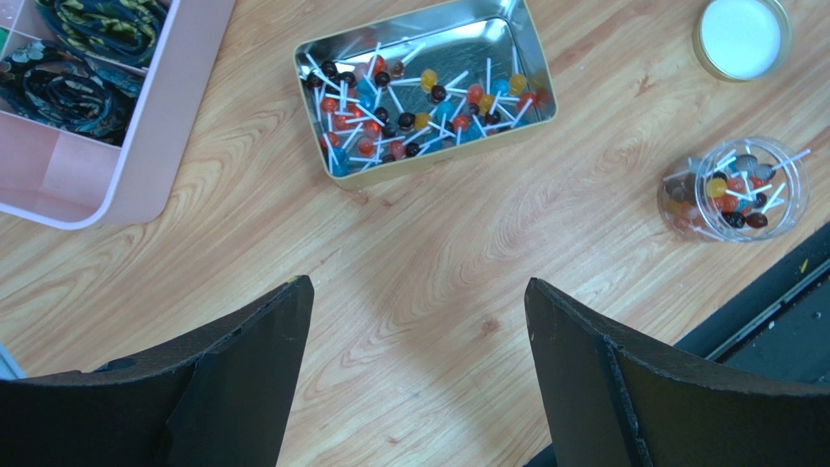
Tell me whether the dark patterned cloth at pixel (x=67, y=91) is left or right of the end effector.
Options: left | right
left
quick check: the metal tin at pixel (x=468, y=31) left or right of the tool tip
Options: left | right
right
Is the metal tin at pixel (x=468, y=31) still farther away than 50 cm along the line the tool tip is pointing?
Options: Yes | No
No
